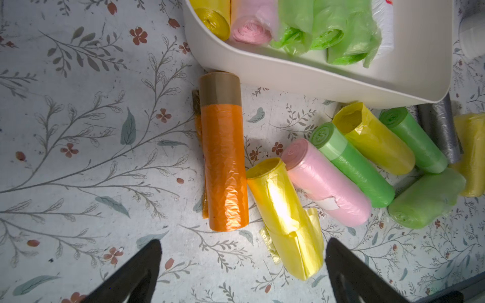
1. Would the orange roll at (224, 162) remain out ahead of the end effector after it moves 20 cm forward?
No
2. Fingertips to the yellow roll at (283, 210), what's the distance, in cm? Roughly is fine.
9
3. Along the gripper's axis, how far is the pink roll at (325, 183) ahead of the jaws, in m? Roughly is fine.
0.10
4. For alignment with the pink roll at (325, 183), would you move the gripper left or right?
right
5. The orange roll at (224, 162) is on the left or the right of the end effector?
left
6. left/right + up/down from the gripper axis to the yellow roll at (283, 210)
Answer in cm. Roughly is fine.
4 right / 4 down
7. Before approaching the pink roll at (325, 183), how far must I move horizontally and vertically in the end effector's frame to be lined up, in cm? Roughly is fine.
10 right / 3 down
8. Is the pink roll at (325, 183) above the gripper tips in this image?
Yes
